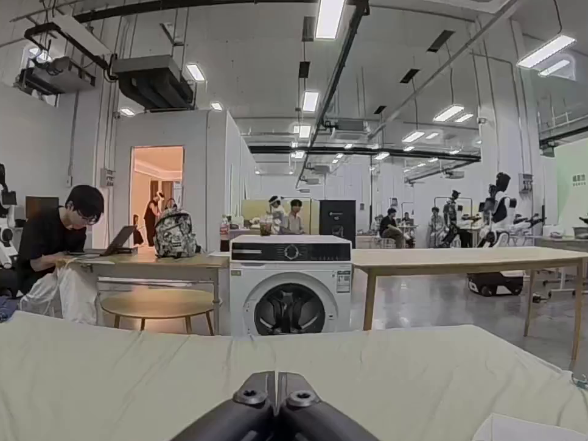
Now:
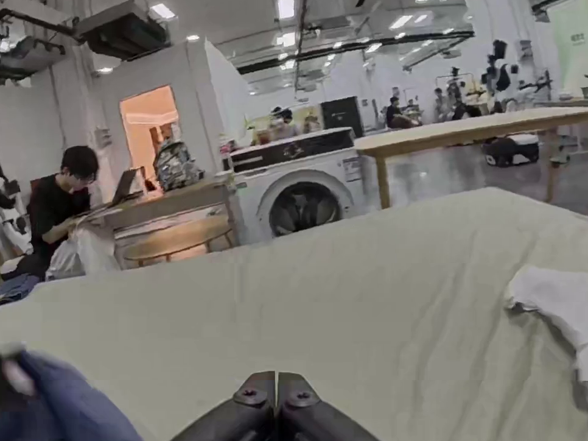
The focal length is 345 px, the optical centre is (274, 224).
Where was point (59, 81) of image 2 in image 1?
[82, 110]
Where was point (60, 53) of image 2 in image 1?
[90, 83]
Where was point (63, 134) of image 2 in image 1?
[70, 161]
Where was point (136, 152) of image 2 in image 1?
[134, 201]
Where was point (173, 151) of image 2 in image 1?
[177, 220]
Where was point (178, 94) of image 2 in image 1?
[188, 157]
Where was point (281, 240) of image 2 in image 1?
[266, 339]
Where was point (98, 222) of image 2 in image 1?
[87, 266]
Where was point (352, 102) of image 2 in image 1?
[350, 205]
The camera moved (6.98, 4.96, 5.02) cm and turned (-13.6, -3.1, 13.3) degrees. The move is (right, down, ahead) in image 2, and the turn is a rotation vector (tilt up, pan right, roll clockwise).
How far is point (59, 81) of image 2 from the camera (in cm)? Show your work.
Match in image 1: (82, 110)
Lens distortion: too large to triangulate
Depth by eye ≈ 543.0 cm
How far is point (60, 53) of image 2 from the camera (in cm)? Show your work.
Match in image 1: (90, 83)
Lens distortion: too large to triangulate
Depth by eye ≈ 500.0 cm
